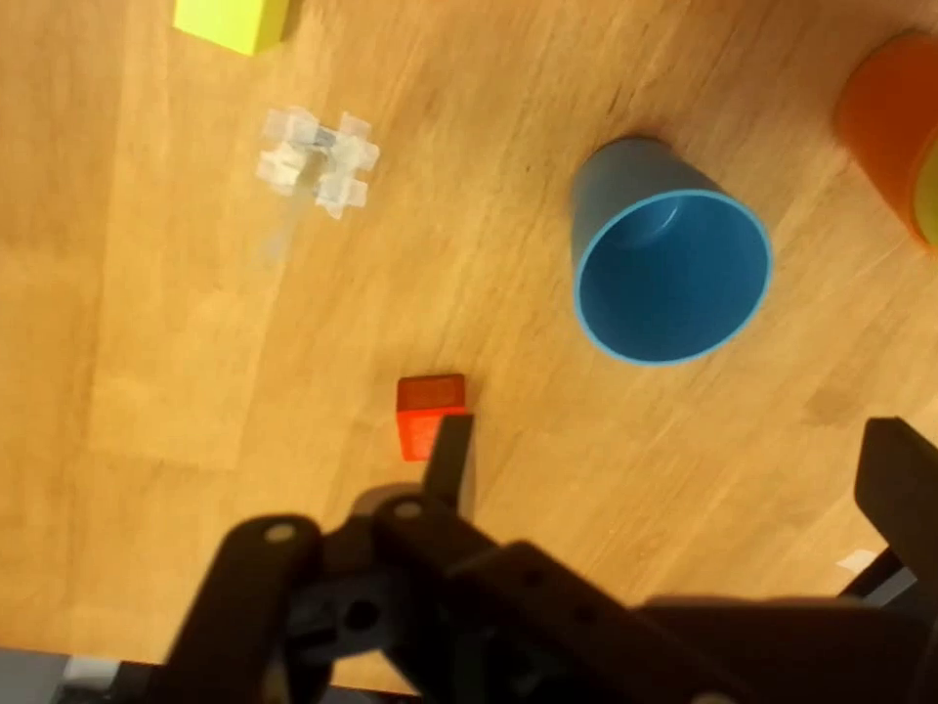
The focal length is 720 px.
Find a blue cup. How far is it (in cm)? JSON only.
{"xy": [667, 241], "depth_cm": 34.3}
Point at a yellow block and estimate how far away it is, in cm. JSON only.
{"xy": [241, 30], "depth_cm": 25.7}
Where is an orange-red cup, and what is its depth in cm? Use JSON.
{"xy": [923, 74], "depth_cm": 26.9}
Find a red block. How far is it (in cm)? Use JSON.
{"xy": [429, 397], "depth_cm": 37.9}
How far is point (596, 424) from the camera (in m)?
0.427
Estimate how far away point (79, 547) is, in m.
0.449
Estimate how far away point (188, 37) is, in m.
0.283
